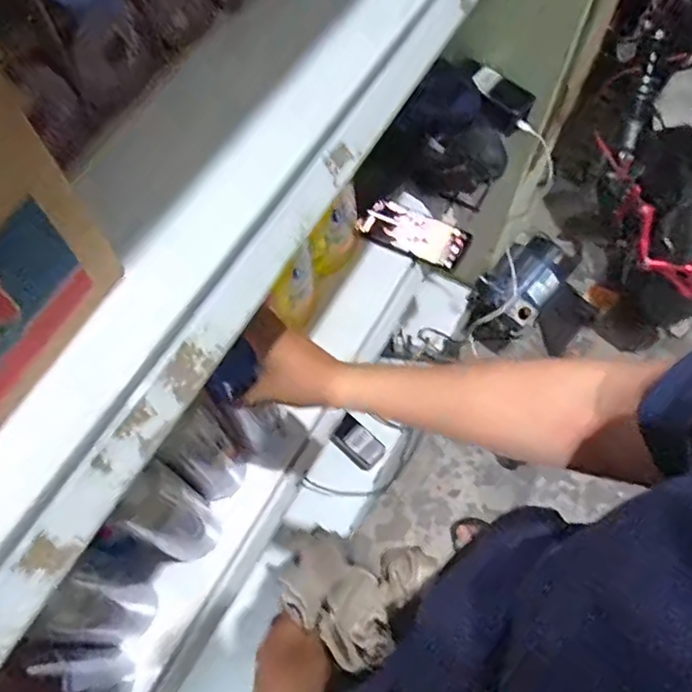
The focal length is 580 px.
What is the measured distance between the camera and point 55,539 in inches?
10.51

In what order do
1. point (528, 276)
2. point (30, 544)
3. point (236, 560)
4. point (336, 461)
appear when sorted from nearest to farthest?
point (30, 544), point (236, 560), point (336, 461), point (528, 276)

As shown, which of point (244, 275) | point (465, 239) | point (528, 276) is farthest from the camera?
point (528, 276)

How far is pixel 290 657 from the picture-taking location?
15.72 inches

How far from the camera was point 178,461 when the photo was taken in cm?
52.7

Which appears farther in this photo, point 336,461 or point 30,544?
point 336,461

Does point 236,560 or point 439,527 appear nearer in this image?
point 236,560

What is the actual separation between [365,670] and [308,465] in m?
0.32

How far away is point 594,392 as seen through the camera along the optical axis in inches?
13.96

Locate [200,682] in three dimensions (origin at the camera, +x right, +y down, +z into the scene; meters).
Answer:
(-0.250, 0.577, 0.987)

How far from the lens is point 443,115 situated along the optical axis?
74.6 centimetres

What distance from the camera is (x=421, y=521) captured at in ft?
4.08

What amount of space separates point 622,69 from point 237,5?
4.100 feet

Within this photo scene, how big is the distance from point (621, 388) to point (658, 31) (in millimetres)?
1099

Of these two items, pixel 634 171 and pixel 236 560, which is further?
pixel 634 171

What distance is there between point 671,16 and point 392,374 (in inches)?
41.17

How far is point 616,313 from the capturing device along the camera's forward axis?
1485mm

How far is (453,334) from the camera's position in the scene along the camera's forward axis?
133.5 cm

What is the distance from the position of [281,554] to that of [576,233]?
4.238 feet

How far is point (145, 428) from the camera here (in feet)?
0.96

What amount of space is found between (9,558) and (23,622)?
34mm

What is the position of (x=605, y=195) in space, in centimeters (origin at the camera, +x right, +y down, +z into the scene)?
(62.1, -36.0, 137.7)

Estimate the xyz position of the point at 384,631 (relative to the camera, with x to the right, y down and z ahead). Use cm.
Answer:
(2.6, 19.2, 38.8)
